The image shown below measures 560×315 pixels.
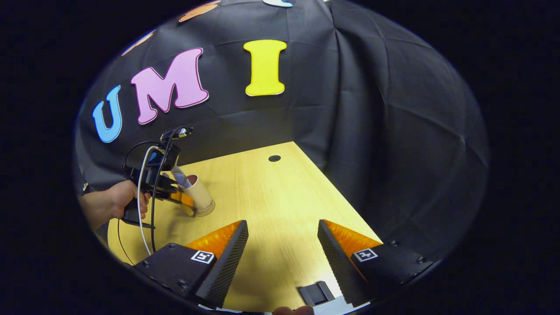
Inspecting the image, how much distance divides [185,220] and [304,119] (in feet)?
2.199

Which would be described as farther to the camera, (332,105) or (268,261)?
(332,105)

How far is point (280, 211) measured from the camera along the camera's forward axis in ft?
1.123

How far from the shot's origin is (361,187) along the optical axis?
61.3 cm

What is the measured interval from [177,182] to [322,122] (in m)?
0.650

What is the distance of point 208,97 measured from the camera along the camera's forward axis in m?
0.454

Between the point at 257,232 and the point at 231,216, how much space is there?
0.095 metres

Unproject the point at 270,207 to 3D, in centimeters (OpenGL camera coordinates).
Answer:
(-2.8, -13.9, -35.8)

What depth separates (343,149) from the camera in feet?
2.023

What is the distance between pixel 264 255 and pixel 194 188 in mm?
257

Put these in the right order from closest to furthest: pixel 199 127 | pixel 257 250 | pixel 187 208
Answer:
pixel 257 250
pixel 187 208
pixel 199 127

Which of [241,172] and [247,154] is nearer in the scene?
[241,172]

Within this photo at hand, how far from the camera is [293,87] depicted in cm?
52.1

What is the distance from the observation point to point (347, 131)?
56.5 cm

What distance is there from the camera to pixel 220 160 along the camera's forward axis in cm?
63.1

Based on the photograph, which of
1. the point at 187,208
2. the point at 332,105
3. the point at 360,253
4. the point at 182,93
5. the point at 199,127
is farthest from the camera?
the point at 332,105

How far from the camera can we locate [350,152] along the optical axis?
0.594m

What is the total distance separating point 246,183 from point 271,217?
0.588 ft

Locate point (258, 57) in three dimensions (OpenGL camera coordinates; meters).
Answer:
(-0.085, 0.453, -0.396)

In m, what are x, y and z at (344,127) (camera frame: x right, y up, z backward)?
(0.285, 0.175, -0.570)

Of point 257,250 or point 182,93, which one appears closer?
point 257,250

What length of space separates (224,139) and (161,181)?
42.7cm

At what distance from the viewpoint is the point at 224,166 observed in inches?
22.60
